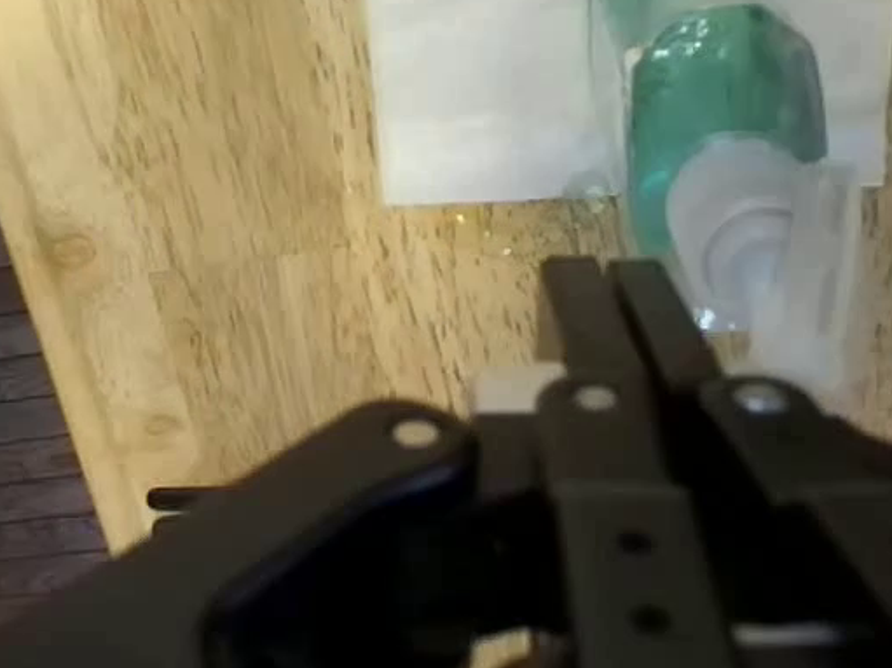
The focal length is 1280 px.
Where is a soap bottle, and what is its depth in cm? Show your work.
Pixel: (700, 60)
Edges: (612, 156), (822, 102)
Size in the image = √((822 − 612)² + (156 − 102)²) = 217 px
Real size ≈ 4.3 cm
Distance from the camera = focal length × real size / size in the image = 1280 × 4.3 / 217 = 25.4 cm
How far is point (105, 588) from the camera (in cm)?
9.9
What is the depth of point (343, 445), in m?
0.118
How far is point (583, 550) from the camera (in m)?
0.096
